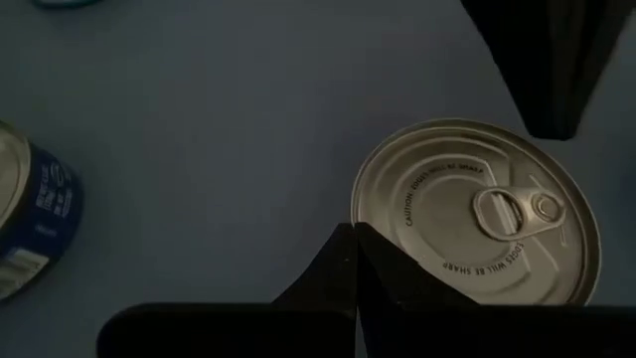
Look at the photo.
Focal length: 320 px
Query: Does the surface at [418, 102] appear closer to the camera than the surface at [197, 254] in this picture? Write 1 for yes and 0 for no.
Result: 0
Query: Does the surface at [238, 59] appear closer to the camera than the pull-tab tin at [477, 213] in this picture? Write 1 for yes and 0 for no.
Result: 0
Query: Does the surface at [99, 50] appear closer to the camera than the blue-labelled tin at [35, 213] in this picture? Write 1 for yes and 0 for no.
Result: 0
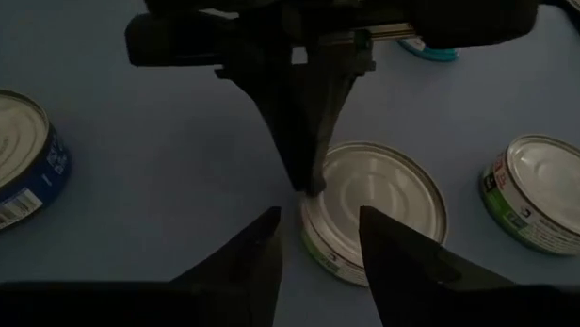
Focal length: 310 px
Query: Does the surface at [68, 216] appear closer to the camera than the surface at [422, 157] in this picture? Write 1 for yes and 0 for no.
Result: 1
Query: Does the silver-lidded tin at [378, 198] appear closer to the camera than the surface at [337, 73] in this picture? Write 1 for yes and 0 for no.
Result: 0
Query: Does the surface at [325, 59] appear closer to the camera than the surface at [19, 121] in this picture? Write 1 for yes and 0 for no.
Result: 1
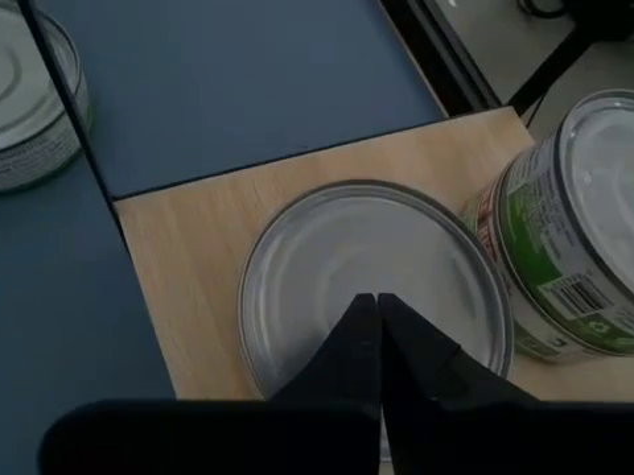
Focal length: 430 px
Query: Does the surface at [110, 173] appear closer to the camera than the surface at [584, 133] in this picture? Write 1 for yes and 0 for no.
Result: 0
Query: Does the short round silver-lidded tin at [362, 244] appear closer to the camera than the surface at [427, 325] in this picture? Write 1 for yes and 0 for no.
Result: 0
Query: Does the surface at [307, 308] appear closer to the camera than the surface at [573, 379] in this picture? Write 1 for yes and 0 for no.
Result: 1
